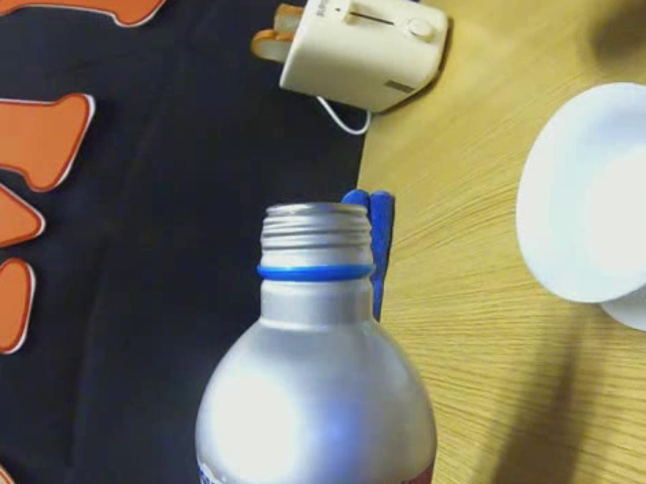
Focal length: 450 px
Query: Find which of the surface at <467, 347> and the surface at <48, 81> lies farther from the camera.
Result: the surface at <48, 81>
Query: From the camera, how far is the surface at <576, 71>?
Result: 0.220 meters
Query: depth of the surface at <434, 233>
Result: 0.345 meters
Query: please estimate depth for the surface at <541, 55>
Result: 0.263 meters
